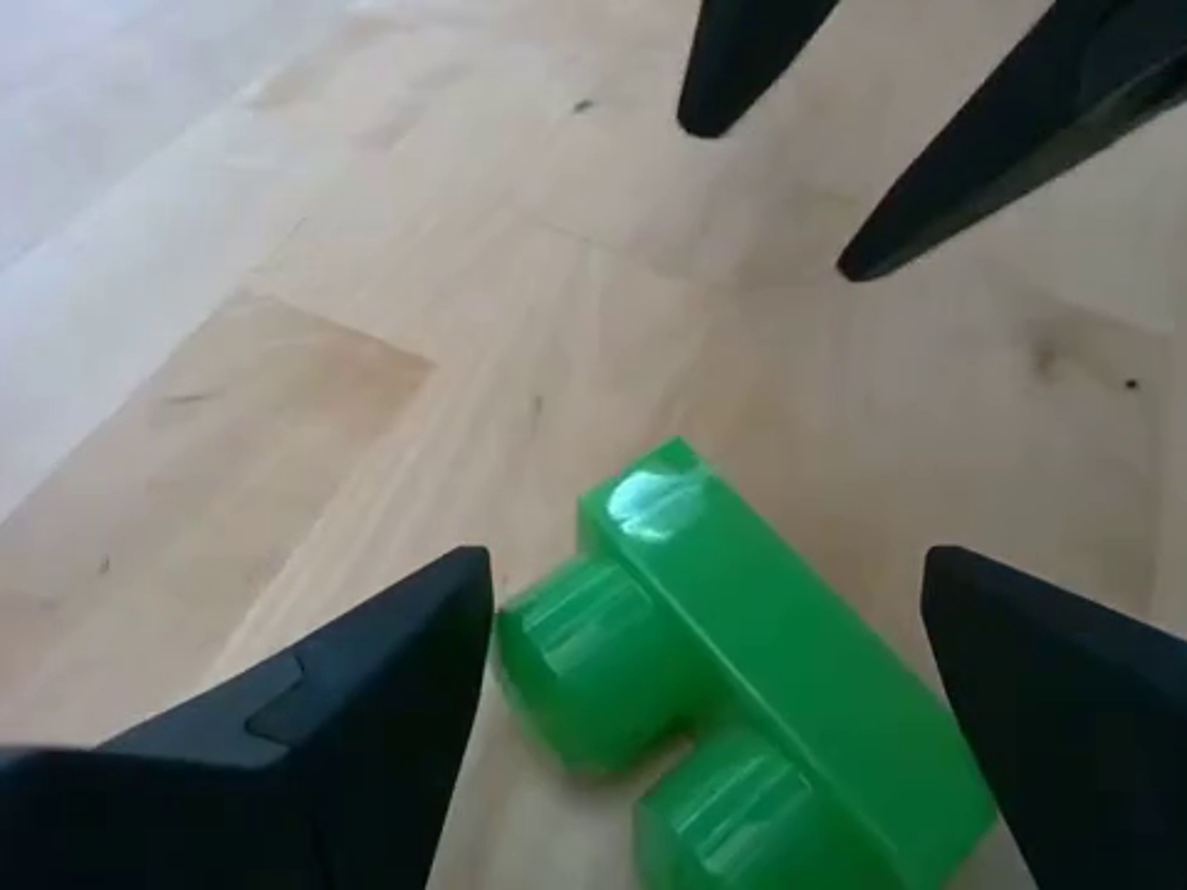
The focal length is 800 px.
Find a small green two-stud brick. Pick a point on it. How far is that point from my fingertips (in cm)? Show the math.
Where the fingertips would meet: at (701, 594), depth ~ 11.0 cm
Small green two-stud brick: at (750, 698), depth ~ 9.4 cm
Ahead = object depth - fingertip depth = 9.4 - 11.0 = -1.6 cm
Right of the fingertips ~ 0.4 cm
Down from the fingertips ~ 1.0 cm
Distance = sqrt(ahead**2 + right**2 + down**2) = sqrt((-1.6)**2 + 0.4**2 + 1.0**2) = 1.9 cm
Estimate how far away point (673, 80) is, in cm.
20.9
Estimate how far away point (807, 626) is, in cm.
9.8
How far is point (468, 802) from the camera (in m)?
0.11
